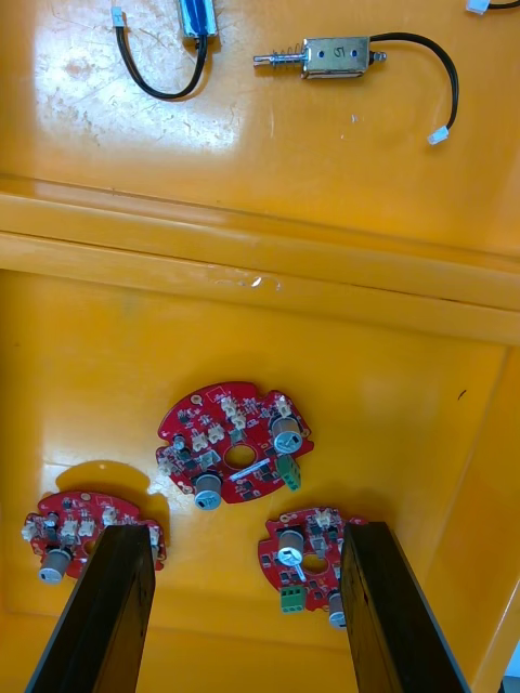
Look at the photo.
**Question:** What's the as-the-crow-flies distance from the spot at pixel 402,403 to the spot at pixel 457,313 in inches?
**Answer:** 3.8 inches

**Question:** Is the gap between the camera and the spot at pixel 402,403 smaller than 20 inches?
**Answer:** Yes

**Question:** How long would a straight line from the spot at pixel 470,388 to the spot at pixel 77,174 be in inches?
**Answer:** 10.1 inches

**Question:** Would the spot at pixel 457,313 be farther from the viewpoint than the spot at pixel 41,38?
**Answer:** No

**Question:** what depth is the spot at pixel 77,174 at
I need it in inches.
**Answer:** 8.8 inches

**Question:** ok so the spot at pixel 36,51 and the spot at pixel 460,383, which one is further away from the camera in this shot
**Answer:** The spot at pixel 460,383

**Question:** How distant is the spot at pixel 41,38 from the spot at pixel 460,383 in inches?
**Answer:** 11.5 inches

